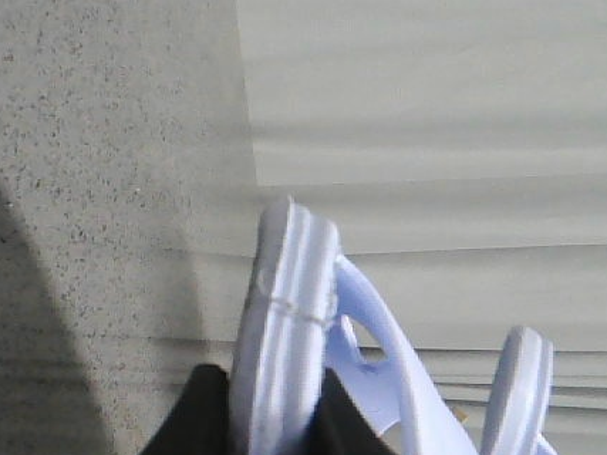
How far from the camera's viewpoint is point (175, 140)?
432 mm

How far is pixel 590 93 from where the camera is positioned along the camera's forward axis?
0.700 meters

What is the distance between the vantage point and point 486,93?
2.304 feet

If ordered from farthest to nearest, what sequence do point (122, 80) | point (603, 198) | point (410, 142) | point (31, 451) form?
point (603, 198)
point (410, 142)
point (122, 80)
point (31, 451)

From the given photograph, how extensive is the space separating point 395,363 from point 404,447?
1.9 cm

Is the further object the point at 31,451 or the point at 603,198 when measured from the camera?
the point at 603,198

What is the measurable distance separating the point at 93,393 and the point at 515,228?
2.064 feet

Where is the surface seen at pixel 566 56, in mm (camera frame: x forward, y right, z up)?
(671, 245, 160)

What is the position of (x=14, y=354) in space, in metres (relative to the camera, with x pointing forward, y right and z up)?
(0.232, -0.097, -0.043)

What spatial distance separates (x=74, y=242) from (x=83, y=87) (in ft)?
0.211

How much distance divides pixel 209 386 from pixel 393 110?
641 mm

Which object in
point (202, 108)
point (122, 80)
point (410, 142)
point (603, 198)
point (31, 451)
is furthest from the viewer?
point (603, 198)

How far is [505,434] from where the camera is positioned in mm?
246

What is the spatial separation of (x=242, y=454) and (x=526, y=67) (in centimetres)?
65.7

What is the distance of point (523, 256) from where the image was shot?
34.23 inches

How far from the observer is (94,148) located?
11.71 inches

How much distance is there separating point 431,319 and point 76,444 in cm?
74.2

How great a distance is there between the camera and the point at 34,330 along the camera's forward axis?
24.6 cm

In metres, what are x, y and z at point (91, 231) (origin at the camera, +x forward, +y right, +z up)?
(0.298, -0.091, -0.002)

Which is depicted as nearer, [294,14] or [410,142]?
[294,14]

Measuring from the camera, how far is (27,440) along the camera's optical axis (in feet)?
0.797

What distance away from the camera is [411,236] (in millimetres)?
844
